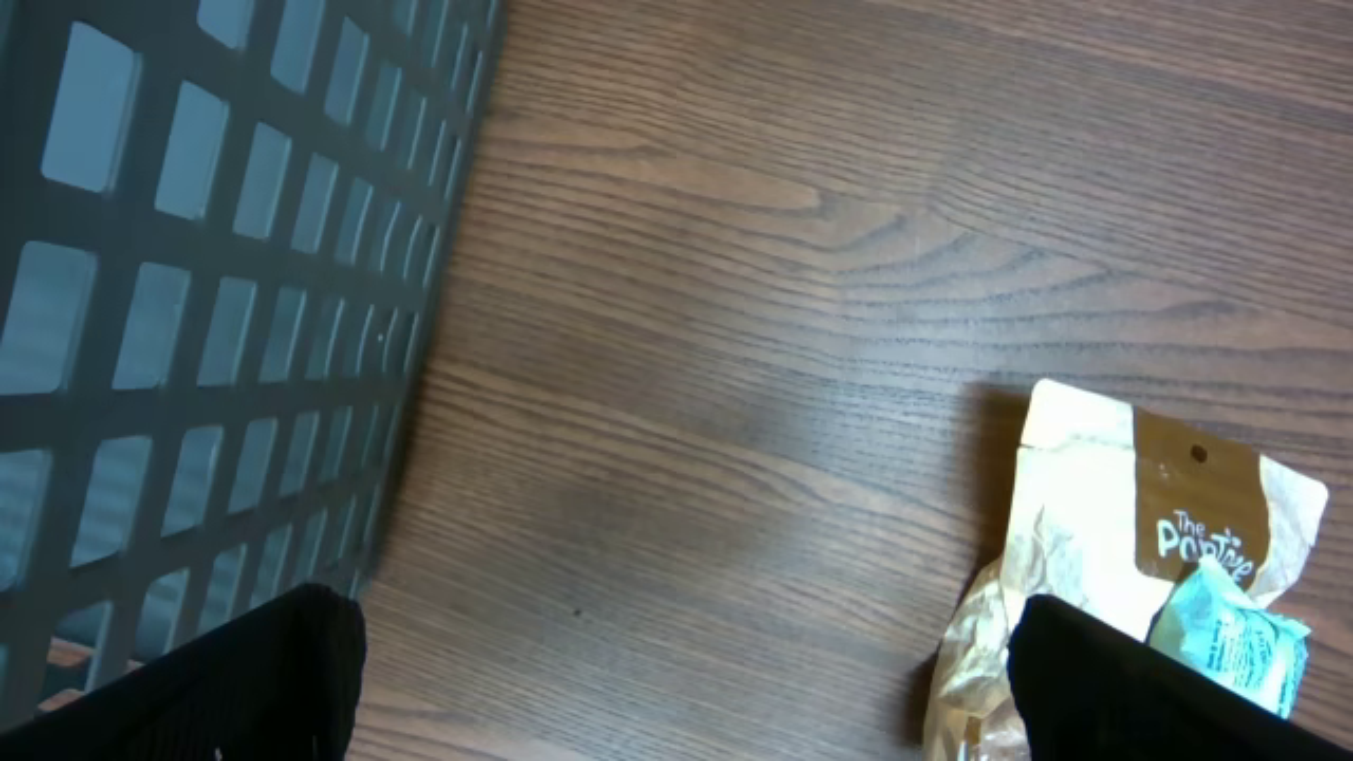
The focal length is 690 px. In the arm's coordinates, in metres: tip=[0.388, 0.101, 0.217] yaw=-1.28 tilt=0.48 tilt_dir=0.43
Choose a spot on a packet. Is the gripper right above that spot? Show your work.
Packet: pixel (1237, 643)
Going straight down, the gripper lands at: (709, 464)
Offset right in the image ≈ 0.186 m
Offset up in the image ≈ -0.052 m
Image right, in the arm's axes = (cos(yaw), sin(yaw)) = (cos(-1.28), sin(-1.28)) = (0.287, -0.958)
Image up, in the arm's axes = (-sin(yaw), cos(yaw)) = (0.958, 0.287)
Move = offset right * image right + offset up * image up = 0.186 * (0.287, -0.958) + (-0.052) * (0.958, 0.287) = (0.004, -0.193) m
Goal = tip + move = (0.388, 0.101) + (0.004, -0.193) = (0.392, -0.092) m
Distance to move = sqrt(0.004^2 + (-0.193)^2) = 0.193 m
Lined up (within 0.02 m)? 0.193 >= 0.02, so no
